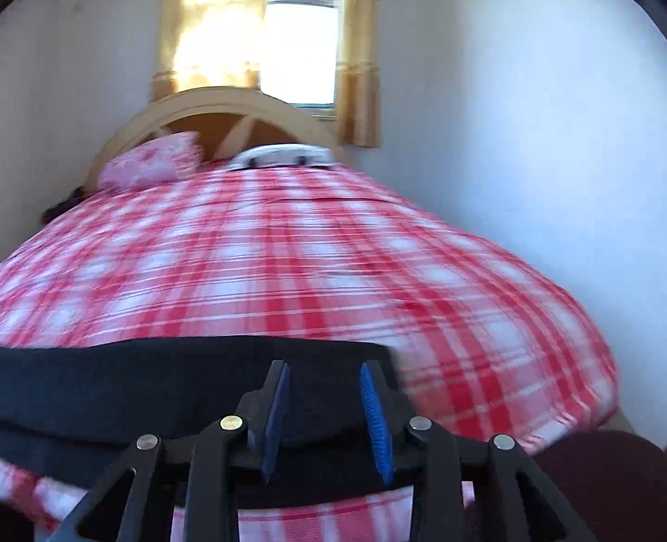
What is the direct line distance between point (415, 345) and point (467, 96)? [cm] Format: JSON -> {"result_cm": 187.0}
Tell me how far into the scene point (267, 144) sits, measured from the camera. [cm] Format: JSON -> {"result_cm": 168.5}
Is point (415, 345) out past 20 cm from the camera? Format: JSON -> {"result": true}
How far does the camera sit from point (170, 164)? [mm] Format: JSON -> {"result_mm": 1143}
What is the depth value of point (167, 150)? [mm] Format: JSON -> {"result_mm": 1157}
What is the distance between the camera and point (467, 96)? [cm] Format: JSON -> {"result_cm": 146.1}
